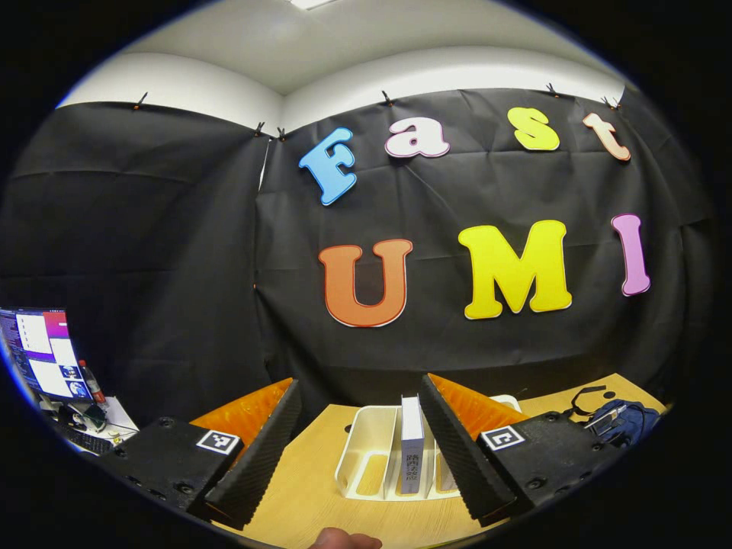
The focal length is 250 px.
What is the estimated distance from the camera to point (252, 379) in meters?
0.728

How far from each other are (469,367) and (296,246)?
2.255 feet

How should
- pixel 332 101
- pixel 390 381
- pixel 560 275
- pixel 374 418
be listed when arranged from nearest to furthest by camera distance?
1. pixel 374 418
2. pixel 560 275
3. pixel 390 381
4. pixel 332 101

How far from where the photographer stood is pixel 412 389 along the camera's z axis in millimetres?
650

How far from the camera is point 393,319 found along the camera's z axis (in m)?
0.681

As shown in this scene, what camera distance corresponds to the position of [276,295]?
2.577 ft

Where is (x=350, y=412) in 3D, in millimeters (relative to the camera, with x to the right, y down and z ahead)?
(-47, 504, 659)

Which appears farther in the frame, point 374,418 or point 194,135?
point 194,135

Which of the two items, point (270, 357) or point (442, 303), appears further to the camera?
point (270, 357)

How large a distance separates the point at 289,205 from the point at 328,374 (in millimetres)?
678

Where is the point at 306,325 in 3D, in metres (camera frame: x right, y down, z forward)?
(-0.197, 0.193, 0.764)

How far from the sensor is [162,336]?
19.28 inches

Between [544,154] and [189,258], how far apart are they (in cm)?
113.7

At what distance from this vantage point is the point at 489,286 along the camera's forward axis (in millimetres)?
582

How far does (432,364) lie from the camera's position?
62.8 cm

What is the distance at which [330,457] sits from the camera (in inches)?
16.35

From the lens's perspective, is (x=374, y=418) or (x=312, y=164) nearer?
(x=374, y=418)

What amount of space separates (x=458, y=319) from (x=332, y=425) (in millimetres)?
506

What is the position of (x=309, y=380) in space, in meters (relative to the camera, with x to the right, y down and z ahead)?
(-0.205, 0.436, 0.786)

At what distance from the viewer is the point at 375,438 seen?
412mm

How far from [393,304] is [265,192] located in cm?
64.7

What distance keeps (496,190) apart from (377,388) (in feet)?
2.500

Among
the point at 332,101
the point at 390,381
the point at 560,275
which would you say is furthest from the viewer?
the point at 332,101
